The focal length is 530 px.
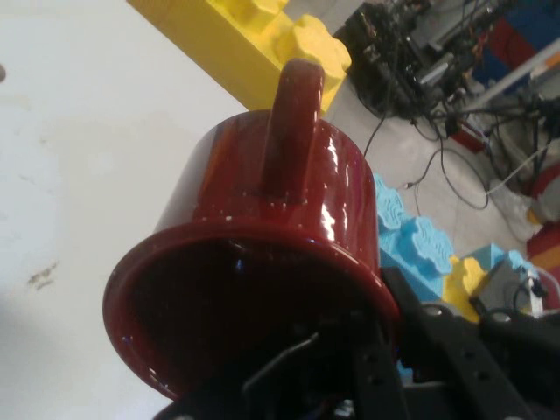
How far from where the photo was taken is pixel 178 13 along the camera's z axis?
0.870m

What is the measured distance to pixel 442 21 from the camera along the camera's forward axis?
1997 millimetres

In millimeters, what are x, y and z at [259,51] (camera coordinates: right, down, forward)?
(-36, -262, 880)

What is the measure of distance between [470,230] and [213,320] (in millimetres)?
2064

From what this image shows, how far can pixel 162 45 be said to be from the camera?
58.2 centimetres

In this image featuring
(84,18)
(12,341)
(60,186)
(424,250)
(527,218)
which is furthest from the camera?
(527,218)

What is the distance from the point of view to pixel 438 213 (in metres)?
2.023

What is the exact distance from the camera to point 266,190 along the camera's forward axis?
14.3 cm

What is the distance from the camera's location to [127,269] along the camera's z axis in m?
0.148

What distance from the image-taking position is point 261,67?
895mm

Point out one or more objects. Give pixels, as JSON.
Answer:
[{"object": "red mug", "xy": [262, 262]}]

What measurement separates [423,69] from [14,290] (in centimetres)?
191.8

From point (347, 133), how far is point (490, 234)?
0.801m

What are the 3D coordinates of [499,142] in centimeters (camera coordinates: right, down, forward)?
(111.3, -34.3, 272.2)

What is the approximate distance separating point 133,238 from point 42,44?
7.94 inches

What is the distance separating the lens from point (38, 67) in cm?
46.9

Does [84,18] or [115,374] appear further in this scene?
[84,18]

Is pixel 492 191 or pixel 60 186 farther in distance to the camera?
pixel 492 191
